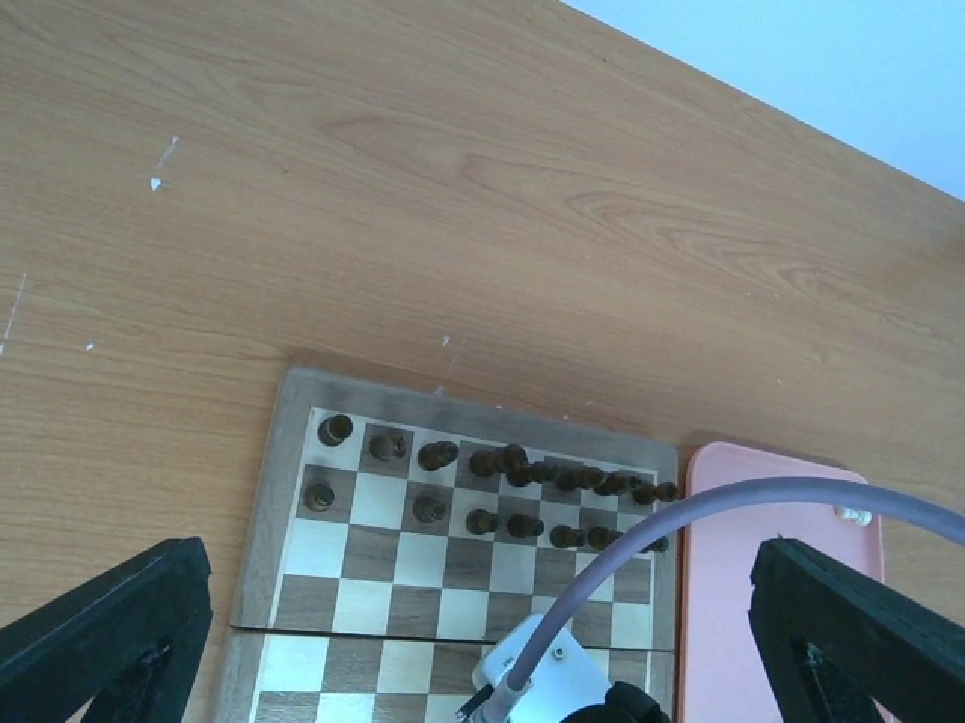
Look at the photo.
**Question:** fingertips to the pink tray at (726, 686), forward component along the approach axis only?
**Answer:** about 22.6cm

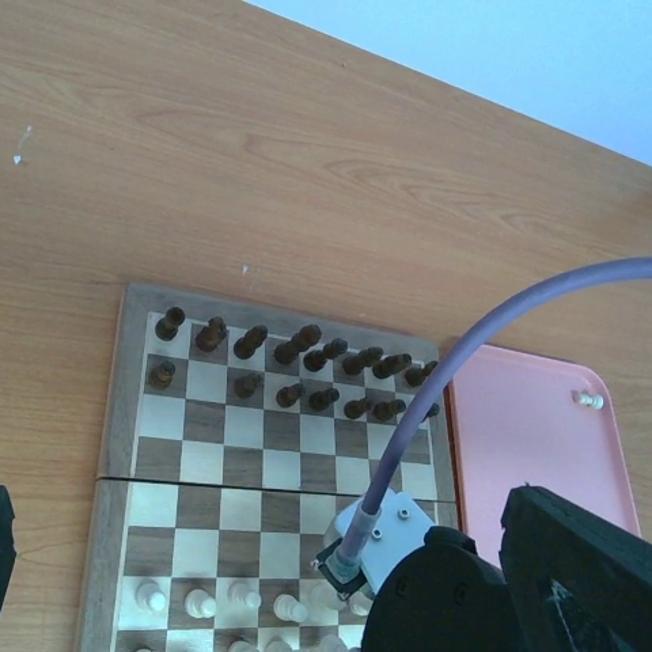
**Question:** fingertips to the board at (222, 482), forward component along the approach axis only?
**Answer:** about 22.0cm

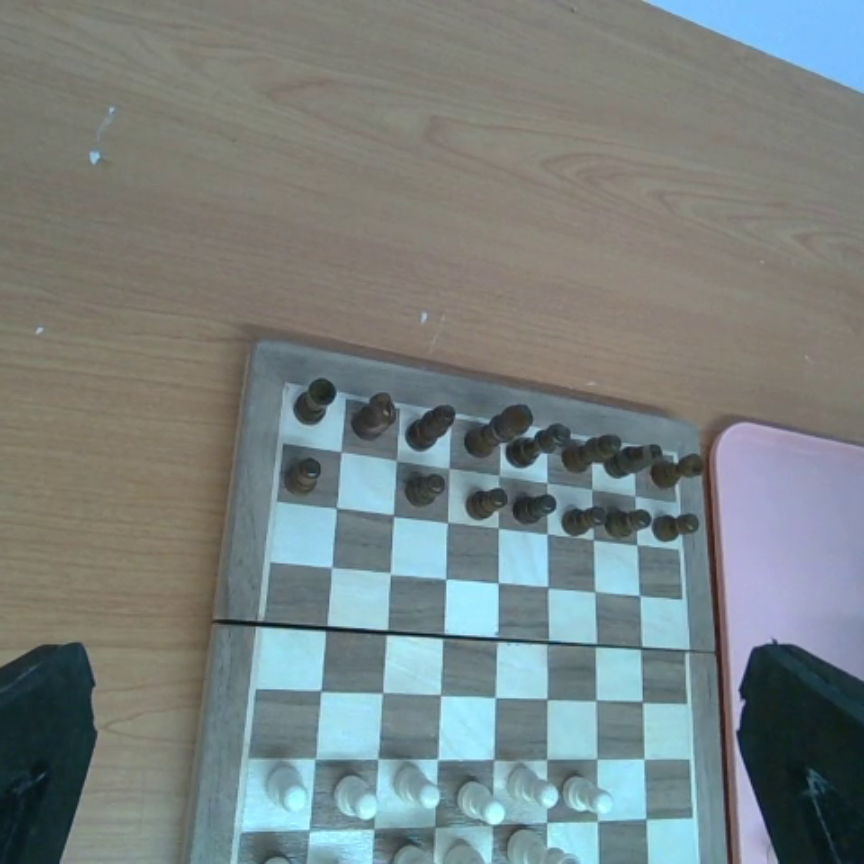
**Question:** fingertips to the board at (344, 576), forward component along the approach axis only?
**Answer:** about 21.6cm

